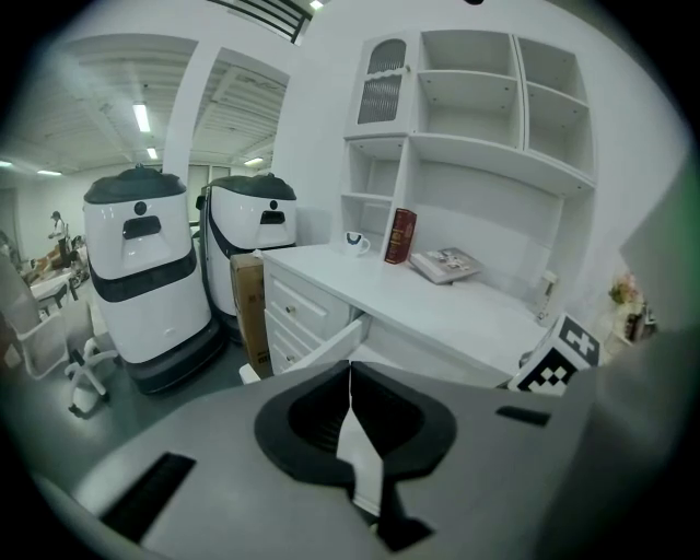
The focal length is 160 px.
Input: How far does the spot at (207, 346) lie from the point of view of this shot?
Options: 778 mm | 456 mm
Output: 778 mm
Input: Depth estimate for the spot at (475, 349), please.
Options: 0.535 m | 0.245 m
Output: 0.245 m
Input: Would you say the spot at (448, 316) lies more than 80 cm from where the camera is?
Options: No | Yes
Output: No
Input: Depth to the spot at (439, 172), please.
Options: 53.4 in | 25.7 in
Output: 25.7 in
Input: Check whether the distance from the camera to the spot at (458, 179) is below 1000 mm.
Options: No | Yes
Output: Yes
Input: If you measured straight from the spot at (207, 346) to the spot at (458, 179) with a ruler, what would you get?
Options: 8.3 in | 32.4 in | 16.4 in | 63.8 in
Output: 63.8 in
